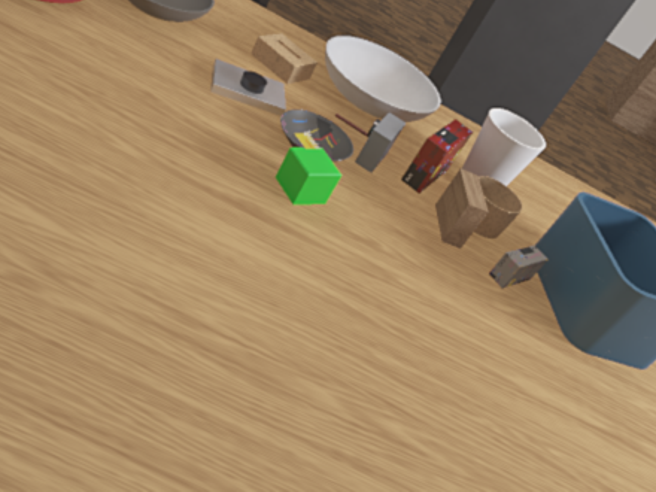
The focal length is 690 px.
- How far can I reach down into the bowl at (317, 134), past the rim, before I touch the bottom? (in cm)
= 1.8
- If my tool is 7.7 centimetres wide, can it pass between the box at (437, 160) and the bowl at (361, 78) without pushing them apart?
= Nope.
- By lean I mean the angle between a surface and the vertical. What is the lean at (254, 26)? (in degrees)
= 90
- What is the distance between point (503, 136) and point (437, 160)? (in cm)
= 9.7
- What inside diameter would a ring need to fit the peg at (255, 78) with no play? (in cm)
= 3.1
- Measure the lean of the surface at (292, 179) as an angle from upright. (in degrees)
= 0
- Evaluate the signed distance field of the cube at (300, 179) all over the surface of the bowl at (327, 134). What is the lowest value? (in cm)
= 1.3
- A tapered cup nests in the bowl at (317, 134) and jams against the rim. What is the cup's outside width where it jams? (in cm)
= 8.8
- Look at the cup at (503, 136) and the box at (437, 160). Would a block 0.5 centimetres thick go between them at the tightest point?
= Yep.
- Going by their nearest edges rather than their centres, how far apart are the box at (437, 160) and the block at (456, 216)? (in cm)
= 2.2
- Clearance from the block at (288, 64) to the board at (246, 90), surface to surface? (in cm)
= 2.5
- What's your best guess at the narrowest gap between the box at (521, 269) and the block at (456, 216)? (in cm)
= 4.2
